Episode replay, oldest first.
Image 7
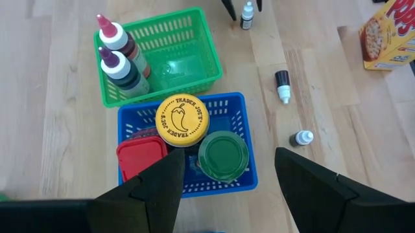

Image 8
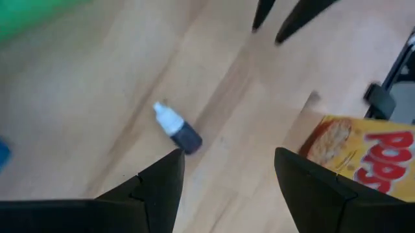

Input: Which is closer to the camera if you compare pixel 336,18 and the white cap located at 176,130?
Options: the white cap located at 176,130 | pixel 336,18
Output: the white cap located at 176,130
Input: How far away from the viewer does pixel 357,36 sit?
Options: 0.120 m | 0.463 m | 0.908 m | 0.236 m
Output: 0.236 m
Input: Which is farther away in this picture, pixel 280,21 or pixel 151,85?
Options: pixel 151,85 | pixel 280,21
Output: pixel 280,21
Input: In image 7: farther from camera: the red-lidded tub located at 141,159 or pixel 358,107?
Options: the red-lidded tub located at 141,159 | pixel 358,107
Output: pixel 358,107
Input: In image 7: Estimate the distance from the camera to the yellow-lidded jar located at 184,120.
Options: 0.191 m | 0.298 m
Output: 0.191 m
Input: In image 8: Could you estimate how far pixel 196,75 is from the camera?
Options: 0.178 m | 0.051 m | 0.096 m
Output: 0.178 m
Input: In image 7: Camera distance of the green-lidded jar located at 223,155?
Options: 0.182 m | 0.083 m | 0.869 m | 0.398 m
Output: 0.182 m
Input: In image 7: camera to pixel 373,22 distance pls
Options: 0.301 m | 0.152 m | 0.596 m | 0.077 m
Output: 0.301 m
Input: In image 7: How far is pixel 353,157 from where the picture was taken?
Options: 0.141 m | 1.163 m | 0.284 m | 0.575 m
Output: 0.284 m
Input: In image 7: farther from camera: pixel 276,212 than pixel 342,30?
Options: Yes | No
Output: No
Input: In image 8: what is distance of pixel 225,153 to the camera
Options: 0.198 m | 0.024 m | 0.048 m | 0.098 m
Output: 0.198 m
